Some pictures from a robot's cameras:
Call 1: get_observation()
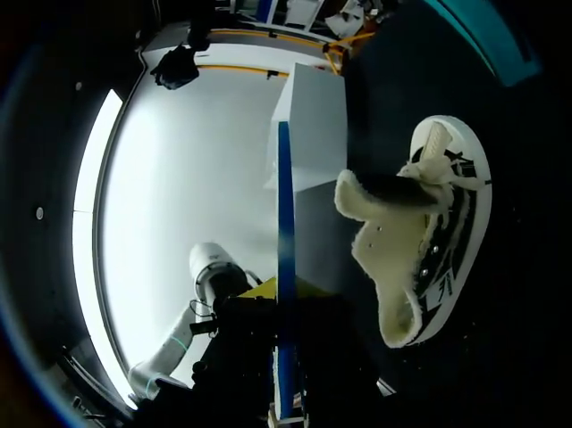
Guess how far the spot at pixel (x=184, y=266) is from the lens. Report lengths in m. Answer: ~1.408 meters
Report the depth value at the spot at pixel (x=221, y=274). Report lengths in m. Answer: ~0.270 meters
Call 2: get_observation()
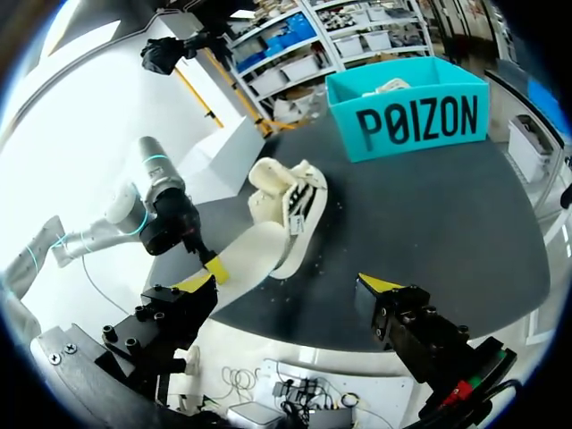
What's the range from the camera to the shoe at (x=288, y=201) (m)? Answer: ~0.315 meters
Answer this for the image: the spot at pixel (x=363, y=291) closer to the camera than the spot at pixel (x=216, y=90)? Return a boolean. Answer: True
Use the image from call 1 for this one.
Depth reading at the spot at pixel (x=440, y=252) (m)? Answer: ~0.108 meters
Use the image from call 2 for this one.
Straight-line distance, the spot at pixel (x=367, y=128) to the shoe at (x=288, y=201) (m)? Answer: ~0.230 meters
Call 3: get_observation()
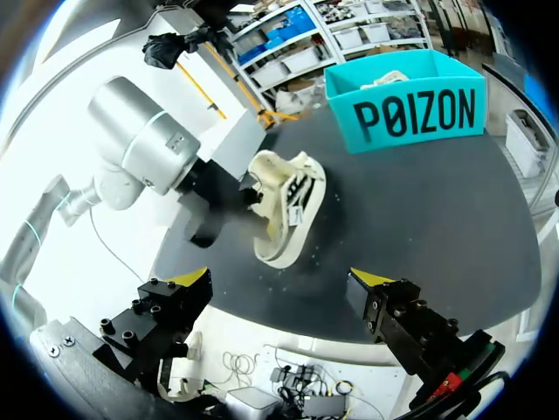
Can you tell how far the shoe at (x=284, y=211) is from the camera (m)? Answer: ~0.323 meters
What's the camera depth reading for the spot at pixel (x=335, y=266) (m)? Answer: ~0.290 meters
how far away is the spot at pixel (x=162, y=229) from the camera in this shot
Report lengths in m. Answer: ~1.188 meters
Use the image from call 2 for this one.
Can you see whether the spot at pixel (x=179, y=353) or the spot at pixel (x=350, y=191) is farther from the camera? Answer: The spot at pixel (x=179, y=353)
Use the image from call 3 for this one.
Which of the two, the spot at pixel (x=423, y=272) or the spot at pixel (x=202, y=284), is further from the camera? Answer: The spot at pixel (x=423, y=272)
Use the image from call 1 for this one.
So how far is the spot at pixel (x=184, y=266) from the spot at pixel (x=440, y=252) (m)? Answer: ~1.696 meters
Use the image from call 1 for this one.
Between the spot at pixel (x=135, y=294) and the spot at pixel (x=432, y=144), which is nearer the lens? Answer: The spot at pixel (x=432, y=144)
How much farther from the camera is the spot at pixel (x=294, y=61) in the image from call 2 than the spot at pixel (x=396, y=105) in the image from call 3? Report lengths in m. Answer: 1.404 meters
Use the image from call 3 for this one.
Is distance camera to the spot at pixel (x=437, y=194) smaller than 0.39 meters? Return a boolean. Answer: True
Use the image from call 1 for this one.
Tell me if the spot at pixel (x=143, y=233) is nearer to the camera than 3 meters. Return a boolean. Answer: True
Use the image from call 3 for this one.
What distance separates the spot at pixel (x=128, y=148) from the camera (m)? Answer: ~0.163 meters
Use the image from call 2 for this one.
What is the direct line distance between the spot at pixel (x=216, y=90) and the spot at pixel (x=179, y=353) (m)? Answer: ~2.820 meters
